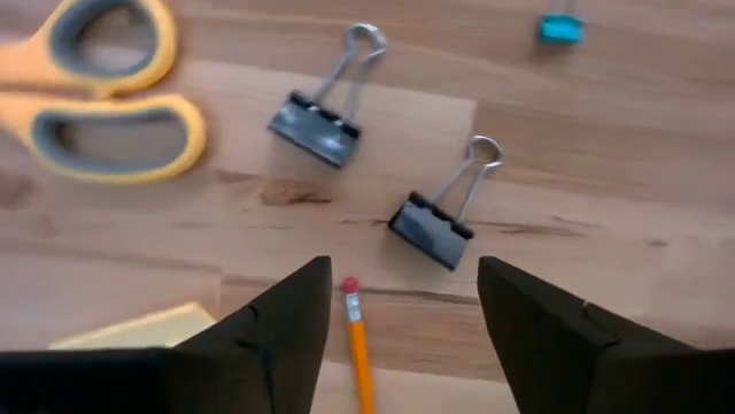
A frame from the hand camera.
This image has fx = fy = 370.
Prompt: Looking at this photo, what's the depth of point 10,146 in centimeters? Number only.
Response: 15.9

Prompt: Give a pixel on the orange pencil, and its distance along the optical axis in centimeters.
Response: 357,334, 17.6 cm

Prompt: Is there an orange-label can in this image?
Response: no

